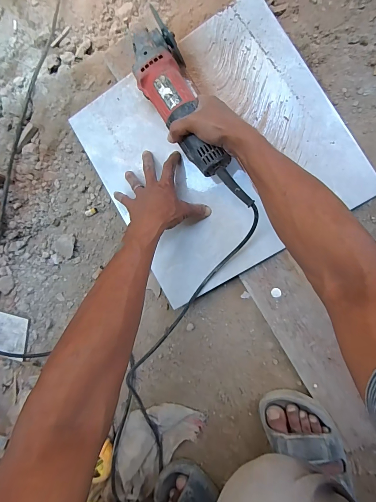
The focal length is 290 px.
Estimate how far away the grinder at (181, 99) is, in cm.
45.4
